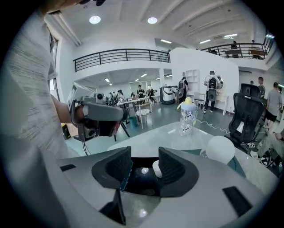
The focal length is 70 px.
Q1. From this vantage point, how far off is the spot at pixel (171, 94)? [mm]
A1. 3841

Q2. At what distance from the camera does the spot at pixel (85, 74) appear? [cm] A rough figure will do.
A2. 260

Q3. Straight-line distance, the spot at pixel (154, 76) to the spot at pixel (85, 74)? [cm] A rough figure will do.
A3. 461

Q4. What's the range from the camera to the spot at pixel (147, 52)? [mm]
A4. 3280

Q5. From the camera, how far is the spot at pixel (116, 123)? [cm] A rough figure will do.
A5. 16

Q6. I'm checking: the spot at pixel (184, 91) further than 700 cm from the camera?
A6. Nope

